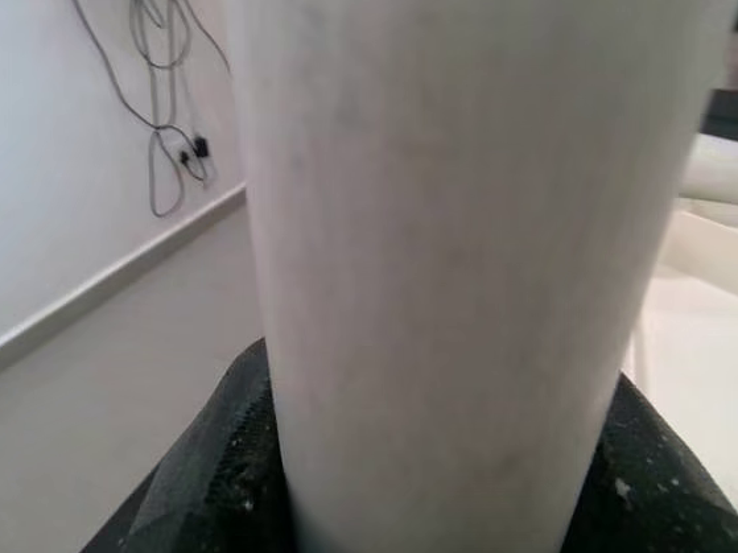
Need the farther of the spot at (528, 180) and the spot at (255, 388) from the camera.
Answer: the spot at (255, 388)
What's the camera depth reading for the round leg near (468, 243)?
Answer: 52 mm
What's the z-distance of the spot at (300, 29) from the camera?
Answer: 47 mm
